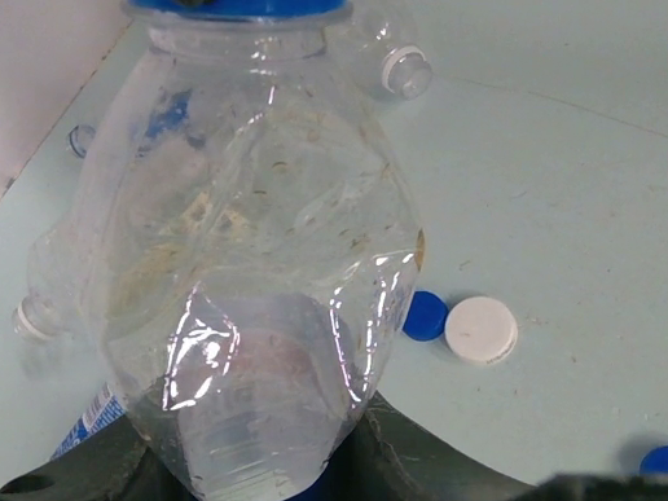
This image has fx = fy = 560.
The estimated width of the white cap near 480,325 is 40 millimeters.
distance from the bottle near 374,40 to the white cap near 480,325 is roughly 206 millimeters
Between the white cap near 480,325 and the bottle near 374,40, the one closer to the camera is the white cap.
